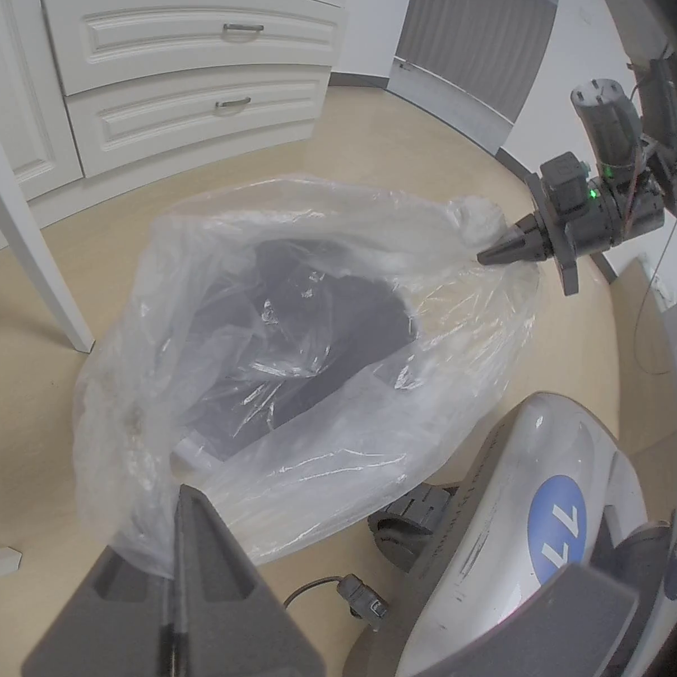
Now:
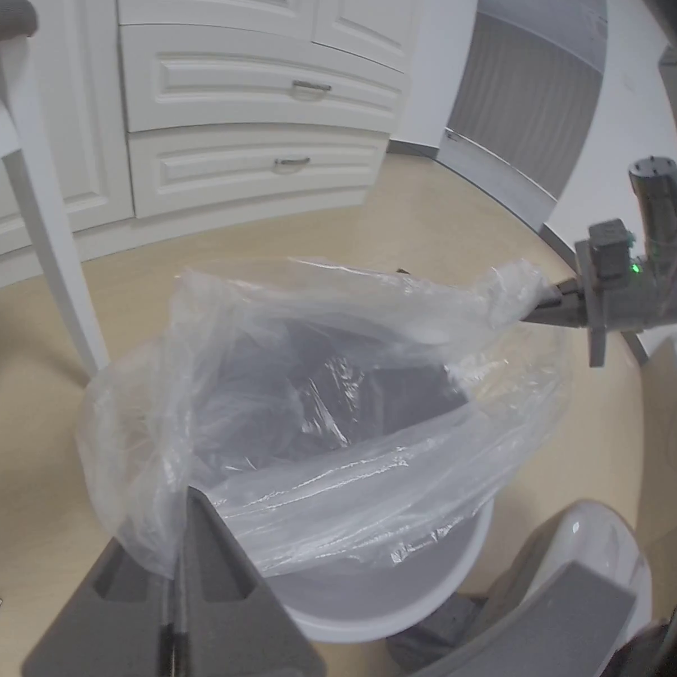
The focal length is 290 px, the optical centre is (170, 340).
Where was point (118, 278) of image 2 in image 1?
[77, 239]
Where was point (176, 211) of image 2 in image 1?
[124, 165]
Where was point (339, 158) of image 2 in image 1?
[281, 94]
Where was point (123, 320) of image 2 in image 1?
[87, 277]
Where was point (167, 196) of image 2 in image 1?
[113, 153]
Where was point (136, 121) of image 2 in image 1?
[71, 84]
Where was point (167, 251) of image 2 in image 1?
[121, 206]
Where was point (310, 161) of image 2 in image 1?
[251, 101]
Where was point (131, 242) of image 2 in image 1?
[85, 203]
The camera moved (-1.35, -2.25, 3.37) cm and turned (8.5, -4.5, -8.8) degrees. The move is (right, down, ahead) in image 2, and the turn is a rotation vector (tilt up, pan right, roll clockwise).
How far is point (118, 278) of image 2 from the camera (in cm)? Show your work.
Match in image 1: (77, 239)
Lens distortion: small
Without the rotation = (77, 239) rotated by (-8.5, 4.5, 8.8) degrees = (117, 276)
Disparity in y = 276 - 278 = -2 px, too small to triangulate
Depth ≈ 59.4 cm
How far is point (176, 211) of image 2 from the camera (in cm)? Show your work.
Match in image 1: (124, 165)
Lens distortion: too large to triangulate
Depth ≈ 62.1 cm
